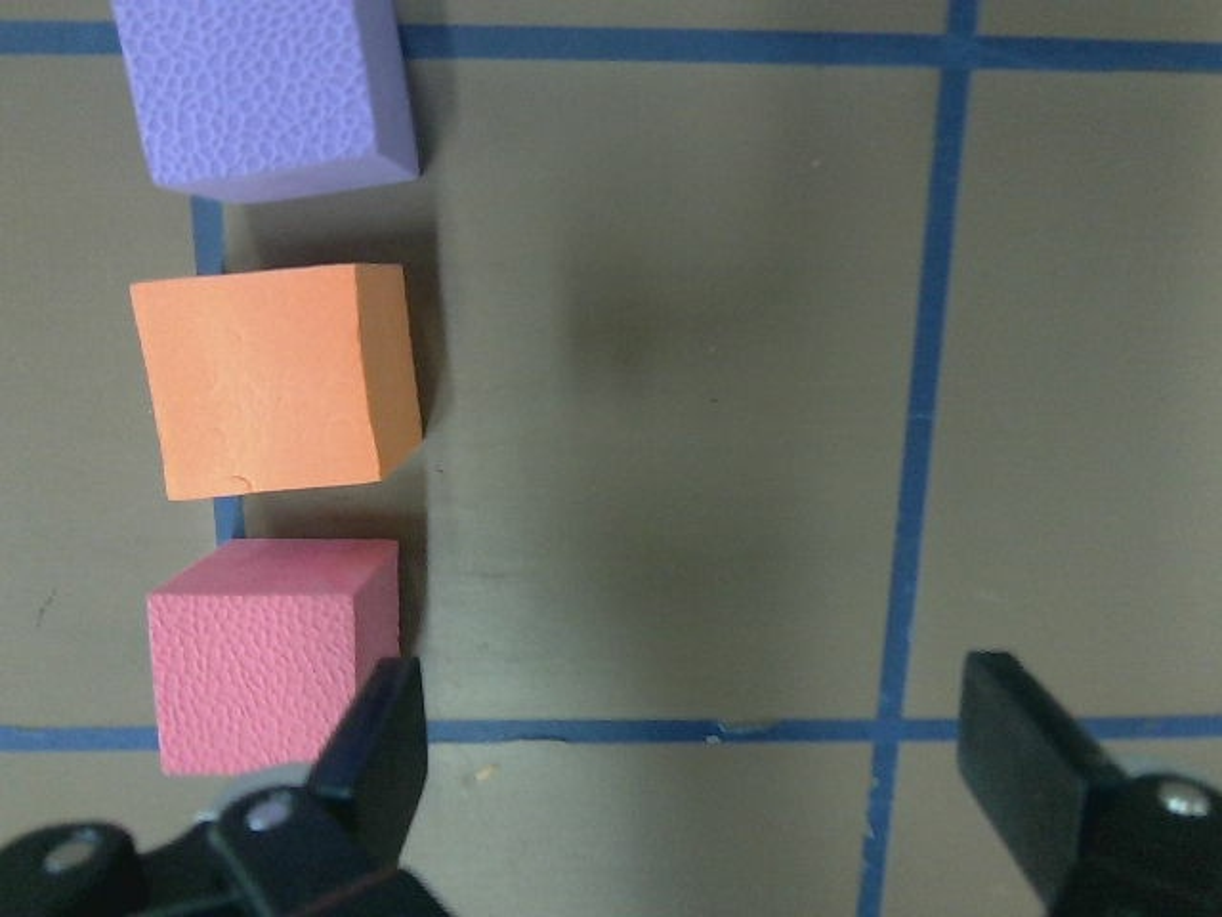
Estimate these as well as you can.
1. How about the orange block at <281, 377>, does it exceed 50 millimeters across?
Yes.
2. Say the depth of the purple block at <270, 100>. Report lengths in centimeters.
About 22.3 centimeters.
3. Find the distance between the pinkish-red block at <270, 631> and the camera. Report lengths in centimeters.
About 25.9 centimeters.
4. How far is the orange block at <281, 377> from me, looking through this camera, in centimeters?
About 24.7 centimeters.
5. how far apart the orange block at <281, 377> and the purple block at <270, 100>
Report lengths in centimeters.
About 7.2 centimeters.
